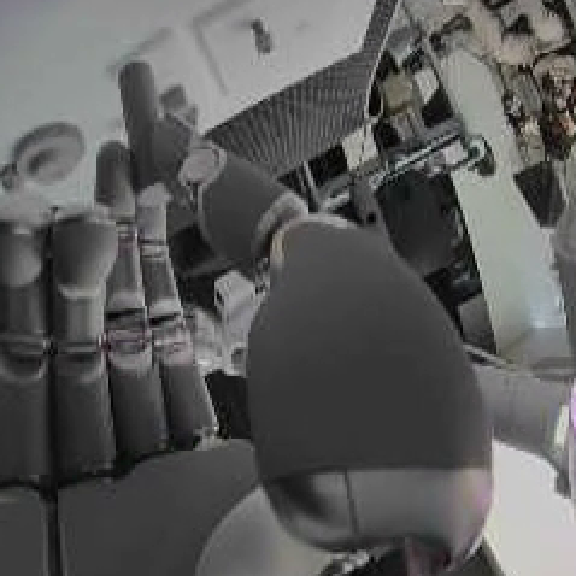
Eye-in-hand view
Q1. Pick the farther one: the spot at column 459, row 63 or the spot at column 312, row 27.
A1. It would be the spot at column 459, row 63.

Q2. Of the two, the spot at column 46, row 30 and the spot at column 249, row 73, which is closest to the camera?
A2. Pretty sure it's the spot at column 46, row 30.

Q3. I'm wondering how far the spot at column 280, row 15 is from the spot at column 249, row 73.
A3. roughly 2.7 inches

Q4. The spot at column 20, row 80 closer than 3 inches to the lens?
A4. No

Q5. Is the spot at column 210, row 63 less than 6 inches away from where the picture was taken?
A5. No

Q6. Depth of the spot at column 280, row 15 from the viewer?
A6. Roughly 8.2 inches from the viewpoint.

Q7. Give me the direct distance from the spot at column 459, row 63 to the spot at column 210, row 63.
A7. Straight line: 132.9 inches.

